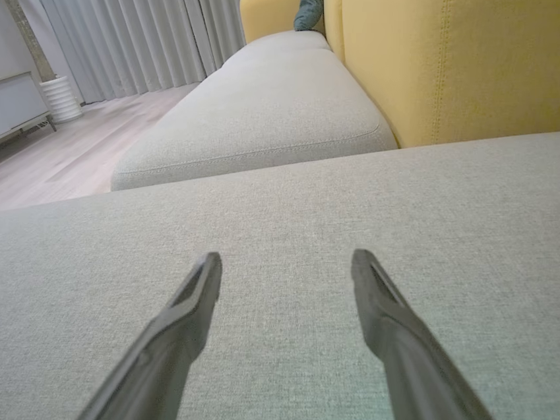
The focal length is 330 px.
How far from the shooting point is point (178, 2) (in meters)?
3.315

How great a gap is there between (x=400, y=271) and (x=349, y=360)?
0.070 meters

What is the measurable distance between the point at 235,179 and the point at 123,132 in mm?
2269

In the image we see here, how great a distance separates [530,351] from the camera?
0.149m

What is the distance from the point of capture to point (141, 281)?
0.241 meters

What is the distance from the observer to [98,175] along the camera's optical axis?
166.1cm

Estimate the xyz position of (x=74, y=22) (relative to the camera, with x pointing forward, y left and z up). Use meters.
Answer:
(3.430, 2.111, 1.928)

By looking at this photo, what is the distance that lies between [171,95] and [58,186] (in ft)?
6.228

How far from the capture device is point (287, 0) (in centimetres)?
242.7

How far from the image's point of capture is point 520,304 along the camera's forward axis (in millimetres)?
170

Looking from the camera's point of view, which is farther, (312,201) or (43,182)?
(43,182)

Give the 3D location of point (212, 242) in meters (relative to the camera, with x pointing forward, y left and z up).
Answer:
(0.264, 0.055, -0.027)

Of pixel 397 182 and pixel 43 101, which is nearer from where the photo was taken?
pixel 397 182

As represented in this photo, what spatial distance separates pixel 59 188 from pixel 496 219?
1845mm

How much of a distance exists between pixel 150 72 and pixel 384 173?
3922 millimetres

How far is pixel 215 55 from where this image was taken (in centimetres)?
354.3

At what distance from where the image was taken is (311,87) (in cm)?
78.0

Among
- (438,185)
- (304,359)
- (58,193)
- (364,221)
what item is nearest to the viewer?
(304,359)

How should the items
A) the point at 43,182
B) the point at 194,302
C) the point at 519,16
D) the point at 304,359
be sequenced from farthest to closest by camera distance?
the point at 43,182 > the point at 519,16 > the point at 304,359 > the point at 194,302

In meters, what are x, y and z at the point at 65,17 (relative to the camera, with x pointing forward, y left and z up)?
(3.404, 2.193, 1.971)

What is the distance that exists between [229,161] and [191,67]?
345.5 cm

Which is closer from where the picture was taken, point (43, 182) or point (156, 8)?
point (43, 182)

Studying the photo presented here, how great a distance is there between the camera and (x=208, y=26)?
3.409 metres
